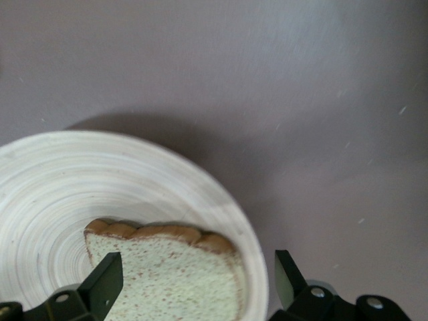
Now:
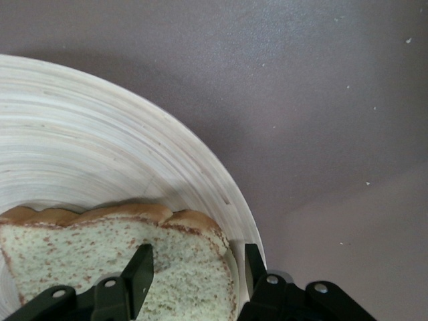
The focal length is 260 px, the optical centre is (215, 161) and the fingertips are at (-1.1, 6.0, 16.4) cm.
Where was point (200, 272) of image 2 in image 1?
[218, 280]
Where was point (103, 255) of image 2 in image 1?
[152, 260]
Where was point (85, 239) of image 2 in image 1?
[141, 248]
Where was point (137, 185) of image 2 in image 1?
[177, 213]
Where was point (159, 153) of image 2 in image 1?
[194, 195]
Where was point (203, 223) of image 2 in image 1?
[222, 246]
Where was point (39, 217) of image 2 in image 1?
[111, 229]
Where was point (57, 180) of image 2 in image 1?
[123, 204]
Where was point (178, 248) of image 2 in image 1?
[204, 262]
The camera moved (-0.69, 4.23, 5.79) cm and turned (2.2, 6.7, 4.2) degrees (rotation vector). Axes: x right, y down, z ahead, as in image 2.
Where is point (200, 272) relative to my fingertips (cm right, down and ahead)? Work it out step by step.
Match in image 1: (218, 280)
Lens distortion: small
Without the rotation = (218, 280) rotated by (-2.2, -6.7, -4.2) degrees = (197, 293)
Shift in y = 293 - 272 = 21 px
Pixels from centre = 293 - 161 = 132 px
Depth = (focal length * move down - pixels from centre * move ahead) / shift = (260 * 4.23 - 132 * 5.79) / 21 = (1099.8 - 764.28) / 21 = 335.52 / 21 = 16.0 cm
Right of the camera = (x - centre x) * depth / focal length = (200 - 215) * 16.0 / 260 = -0.9 cm
Down from the camera = (y - centre y) * depth / focal length = (272 - 161) * 16.0 / 260 = 6.8 cm
Offset = (right, down, depth) - fingertips = (-0.9, 6.8, 16.0) - (-1.1, 6.0, 16.4) = (0.2, 0.8, -0.4) cm
Is that point where the fingertips would close? yes
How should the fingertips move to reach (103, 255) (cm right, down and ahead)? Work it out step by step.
Match in image 1: (152, 260)
Lens distortion: small
Without the rotation = (152, 260) rotated by (-2.2, -6.7, -4.2) degrees = (126, 281)
Shift in y = 281 - 255 = 26 px
Pixels from centre = 281 - 161 = 120 px
Depth = (focal length * move down - pixels from centre * move ahead) / shift = (260 * 4.23 - 120 * 5.79) / 26 = (1099.8 - 694.8) / 26 = 405 / 26 = 15.6 cm
Right of the camera = (x - centre x) * depth / focal length = (103 - 215) * 15.6 / 260 = -6.7 cm
Down from the camera = (y - centre y) * depth / focal length = (255 - 161) * 15.6 / 260 = 5.6 cm
Offset = (right, down, depth) - fingertips = (-6.7, 5.6, 15.6) - (-1.1, 6.0, 16.4) = (-5.6, -0.4, -0.8) cm
Is that point where the fingertips would close? no
